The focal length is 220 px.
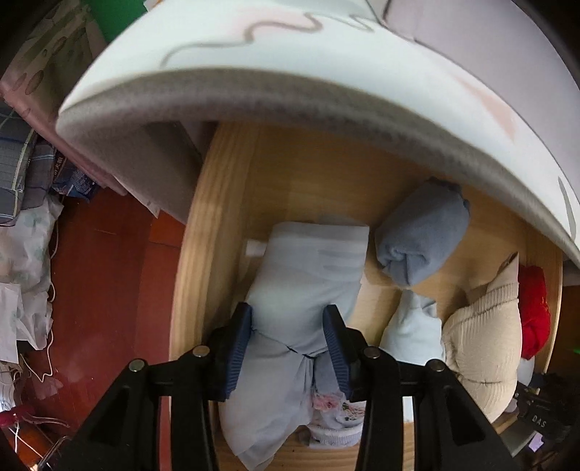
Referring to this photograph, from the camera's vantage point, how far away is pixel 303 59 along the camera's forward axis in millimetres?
27

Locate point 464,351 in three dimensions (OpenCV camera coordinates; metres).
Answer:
(0.153, 0.088, 0.132)

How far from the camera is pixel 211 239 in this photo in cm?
8.7

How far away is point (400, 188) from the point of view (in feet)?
0.566

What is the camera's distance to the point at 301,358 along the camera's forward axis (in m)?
0.115

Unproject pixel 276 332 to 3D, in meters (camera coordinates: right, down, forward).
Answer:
(-0.006, 0.044, 0.113)

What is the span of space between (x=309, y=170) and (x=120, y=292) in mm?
536

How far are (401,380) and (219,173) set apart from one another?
4.39 inches

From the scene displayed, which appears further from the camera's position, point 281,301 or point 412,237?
point 412,237

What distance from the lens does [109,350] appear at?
41.5 cm

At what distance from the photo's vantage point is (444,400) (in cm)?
4.5

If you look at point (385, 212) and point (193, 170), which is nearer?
point (193, 170)

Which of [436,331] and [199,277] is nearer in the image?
[199,277]

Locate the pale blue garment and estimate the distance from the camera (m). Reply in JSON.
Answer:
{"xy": [308, 268], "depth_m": 0.119}

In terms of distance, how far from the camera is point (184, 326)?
81 millimetres

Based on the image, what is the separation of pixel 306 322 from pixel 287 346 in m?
0.018

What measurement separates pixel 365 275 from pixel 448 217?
79 mm

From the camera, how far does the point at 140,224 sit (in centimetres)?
45.6
